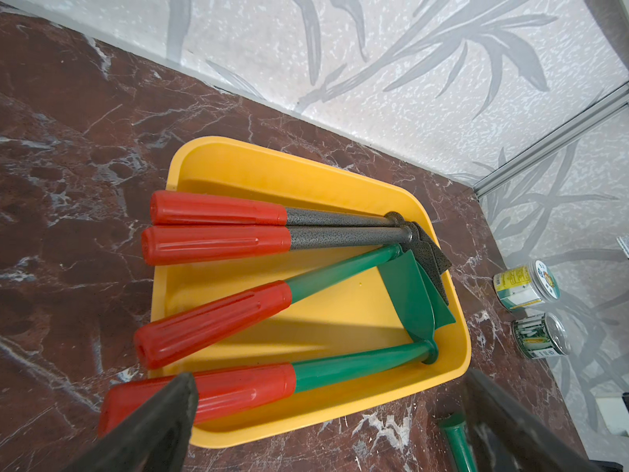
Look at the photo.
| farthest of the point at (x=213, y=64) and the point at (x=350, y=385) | the point at (x=213, y=64) |
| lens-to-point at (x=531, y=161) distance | 66.9 cm |
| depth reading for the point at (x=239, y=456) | 23.1 cm |
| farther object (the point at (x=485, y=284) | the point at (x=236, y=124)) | the point at (x=485, y=284) |
